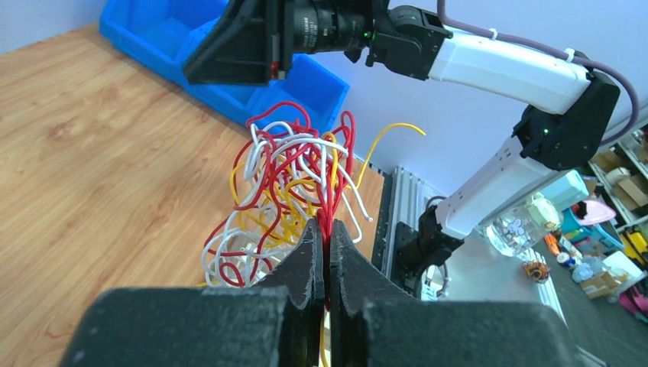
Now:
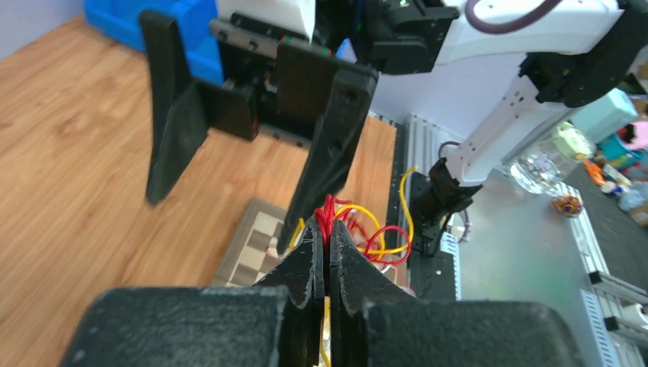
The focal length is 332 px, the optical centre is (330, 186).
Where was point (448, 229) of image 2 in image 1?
[427, 282]
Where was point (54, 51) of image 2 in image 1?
[60, 54]
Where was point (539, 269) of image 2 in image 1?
hidden
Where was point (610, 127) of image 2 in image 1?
[565, 202]
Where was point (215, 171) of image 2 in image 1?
[208, 196]
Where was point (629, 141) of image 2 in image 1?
[582, 217]
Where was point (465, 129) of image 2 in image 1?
[447, 187]
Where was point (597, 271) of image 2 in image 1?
hidden
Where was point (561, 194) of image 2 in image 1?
[530, 259]
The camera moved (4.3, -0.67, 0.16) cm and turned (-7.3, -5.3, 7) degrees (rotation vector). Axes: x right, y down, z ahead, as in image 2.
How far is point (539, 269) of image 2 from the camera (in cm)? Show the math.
In image 1: hidden, so can't triangulate
Estimated depth ≈ 73.2 cm
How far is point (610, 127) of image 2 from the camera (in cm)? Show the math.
In image 1: (565, 202)
Lens distortion: small
Corrected for the turn = (565, 202) rotated by (7.3, 5.3, -7) degrees = (614, 126)
Disparity in x = 614 − 610 = 4 px, too small to triangulate
Estimated depth ≈ 301.1 cm
